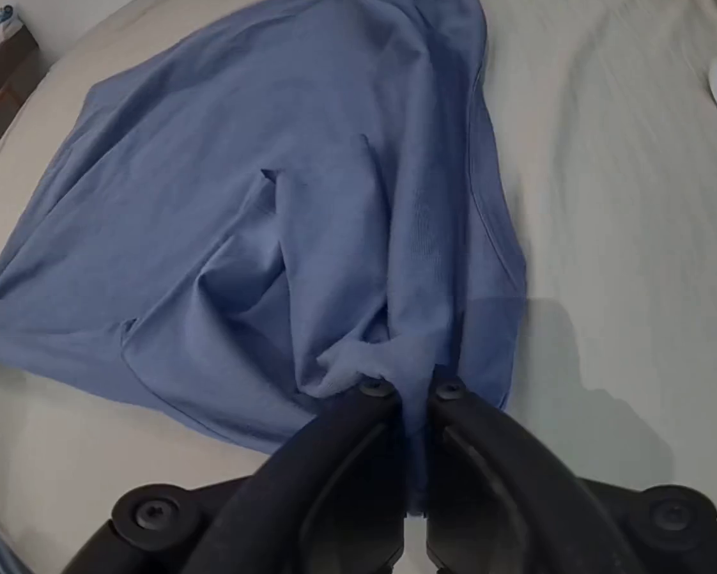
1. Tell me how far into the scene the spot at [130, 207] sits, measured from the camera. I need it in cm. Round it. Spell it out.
twenty-five centimetres
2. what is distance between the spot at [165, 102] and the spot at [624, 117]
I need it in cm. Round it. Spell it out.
thirty-nine centimetres
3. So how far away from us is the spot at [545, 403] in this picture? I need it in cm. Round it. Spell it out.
fifteen centimetres
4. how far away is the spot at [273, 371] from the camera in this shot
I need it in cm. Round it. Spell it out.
eighteen centimetres
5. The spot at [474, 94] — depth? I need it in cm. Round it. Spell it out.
twenty-two centimetres
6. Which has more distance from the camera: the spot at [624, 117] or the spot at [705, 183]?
the spot at [624, 117]
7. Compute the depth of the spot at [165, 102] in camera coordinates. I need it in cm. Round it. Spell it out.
twenty-nine centimetres
